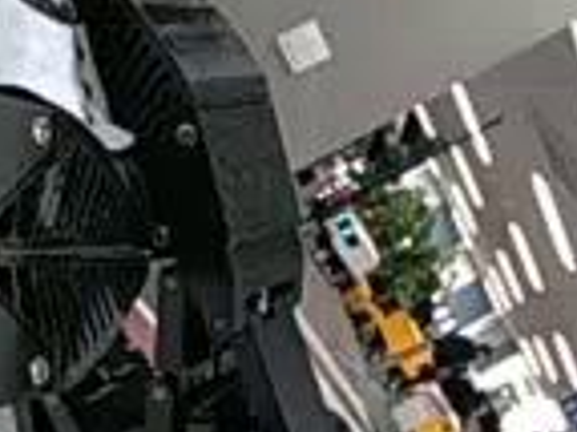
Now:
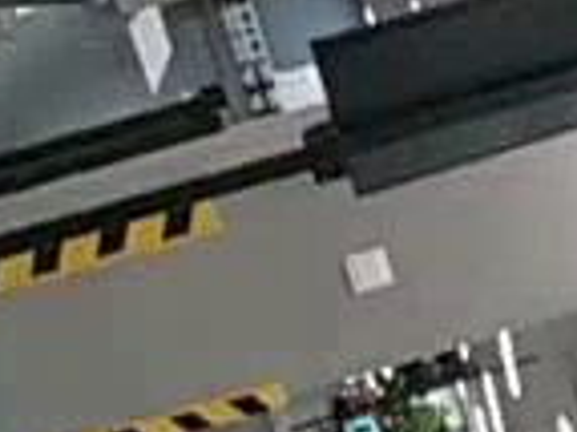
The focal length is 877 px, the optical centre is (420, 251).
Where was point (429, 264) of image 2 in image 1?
[366, 28]
